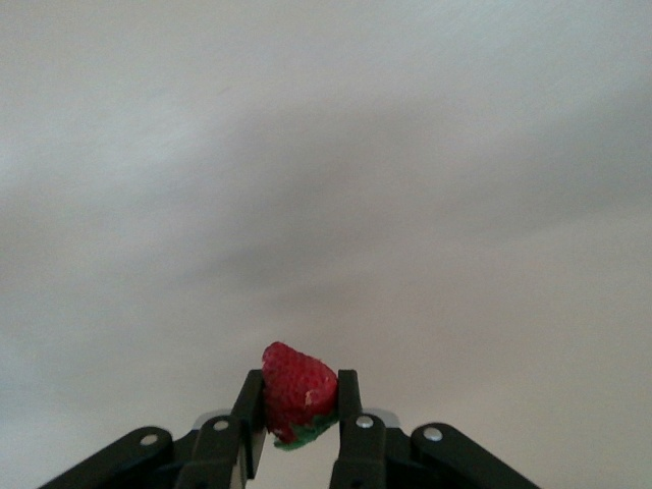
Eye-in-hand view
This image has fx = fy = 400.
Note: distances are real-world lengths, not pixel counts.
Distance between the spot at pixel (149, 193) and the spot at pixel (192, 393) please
8.0 in.
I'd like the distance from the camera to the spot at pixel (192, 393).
15.0 in.
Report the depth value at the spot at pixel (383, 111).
9.6 in.
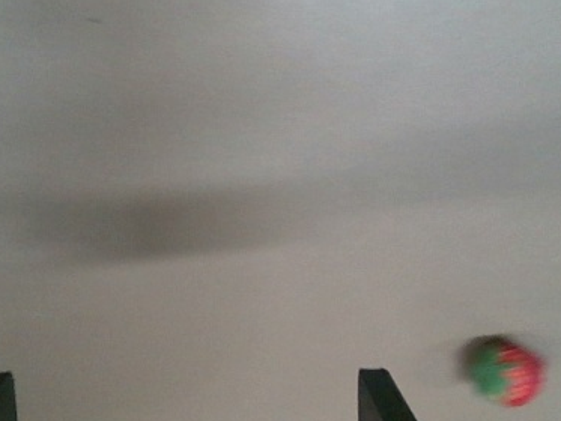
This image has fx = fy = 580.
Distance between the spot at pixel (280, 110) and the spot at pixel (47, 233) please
5.1 in.
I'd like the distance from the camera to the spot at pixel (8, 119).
10.0 in.
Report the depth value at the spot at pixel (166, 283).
11.6 in.
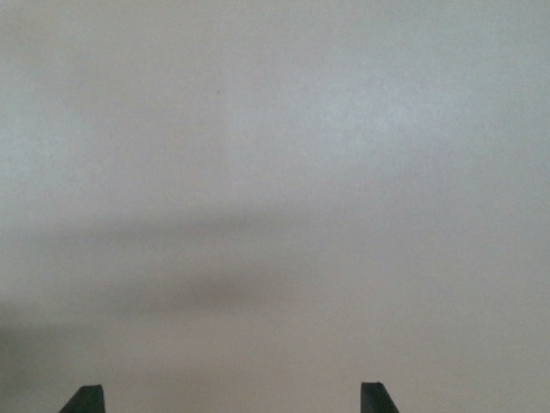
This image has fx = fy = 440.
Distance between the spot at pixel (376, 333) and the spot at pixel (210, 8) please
19.1 in.
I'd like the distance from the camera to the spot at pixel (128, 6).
22.2 in.
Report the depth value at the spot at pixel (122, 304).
24.3 in.
